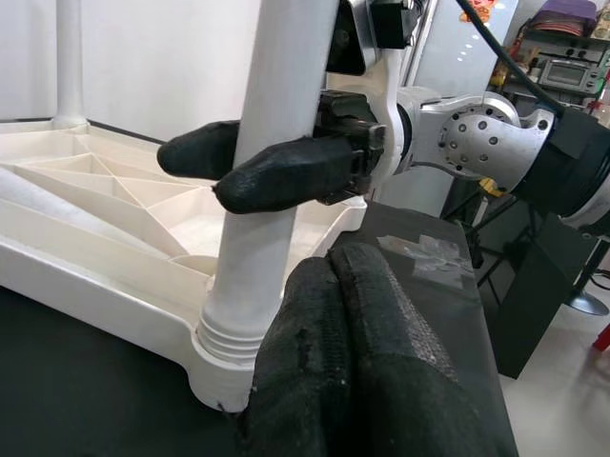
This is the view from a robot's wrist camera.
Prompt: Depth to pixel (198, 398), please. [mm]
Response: 198 mm

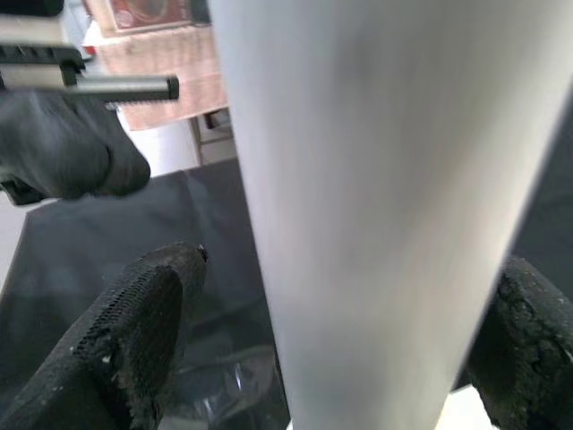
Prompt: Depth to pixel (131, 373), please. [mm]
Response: 62 mm

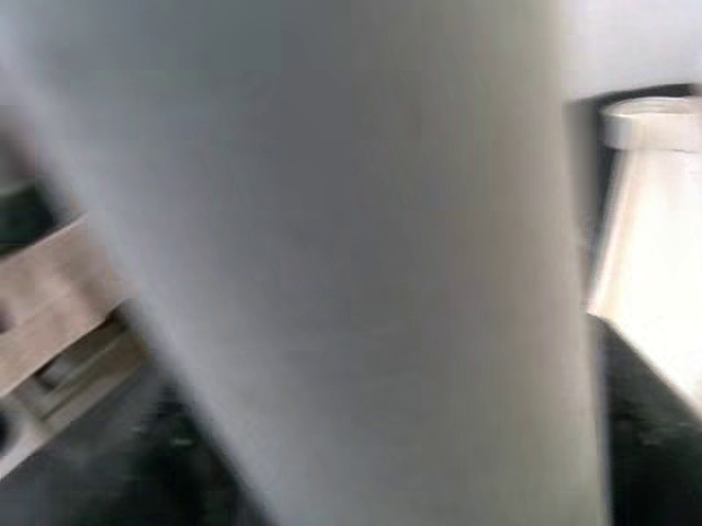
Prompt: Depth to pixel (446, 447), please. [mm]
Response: 61 mm

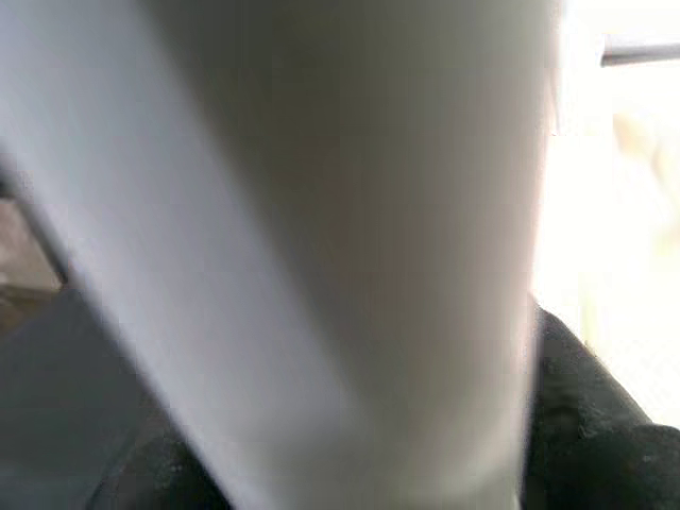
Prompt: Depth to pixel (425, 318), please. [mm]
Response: 53 mm

